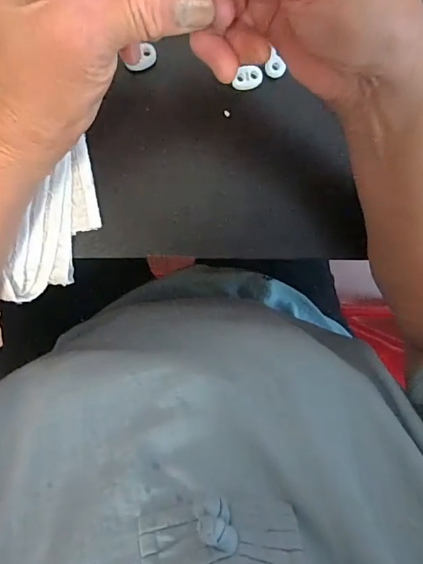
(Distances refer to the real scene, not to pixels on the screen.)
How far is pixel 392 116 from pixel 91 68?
0.493 feet

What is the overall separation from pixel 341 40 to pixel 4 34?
143mm

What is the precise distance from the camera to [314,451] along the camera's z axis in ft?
0.721

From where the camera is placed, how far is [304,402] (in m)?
0.247

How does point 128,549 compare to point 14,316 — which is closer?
point 128,549

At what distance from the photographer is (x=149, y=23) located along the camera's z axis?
180 millimetres

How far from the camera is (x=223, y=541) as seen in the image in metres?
0.177

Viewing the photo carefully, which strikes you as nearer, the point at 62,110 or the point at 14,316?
the point at 62,110

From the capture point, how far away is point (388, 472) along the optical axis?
0.209 metres

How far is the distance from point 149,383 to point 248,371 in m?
0.064

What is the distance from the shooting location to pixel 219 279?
0.468m

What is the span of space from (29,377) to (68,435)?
0.076m

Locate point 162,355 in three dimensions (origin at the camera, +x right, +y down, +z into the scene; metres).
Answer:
(-0.034, 0.052, 0.299)

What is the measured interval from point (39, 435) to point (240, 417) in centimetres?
11.8

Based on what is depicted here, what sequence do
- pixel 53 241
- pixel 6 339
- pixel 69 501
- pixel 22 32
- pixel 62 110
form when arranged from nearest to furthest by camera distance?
pixel 22 32 < pixel 62 110 < pixel 69 501 < pixel 53 241 < pixel 6 339

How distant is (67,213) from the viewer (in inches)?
11.24

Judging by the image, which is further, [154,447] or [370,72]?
[154,447]

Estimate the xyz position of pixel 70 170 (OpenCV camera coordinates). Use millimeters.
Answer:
(-95, -75, 285)

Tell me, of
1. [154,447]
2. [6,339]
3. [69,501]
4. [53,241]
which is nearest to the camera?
[69,501]

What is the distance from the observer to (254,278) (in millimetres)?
471

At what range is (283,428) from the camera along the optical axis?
9.13 inches

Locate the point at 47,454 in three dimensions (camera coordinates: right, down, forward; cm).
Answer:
(-9.2, 9.7, 23.7)

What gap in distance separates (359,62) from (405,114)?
0.125 feet
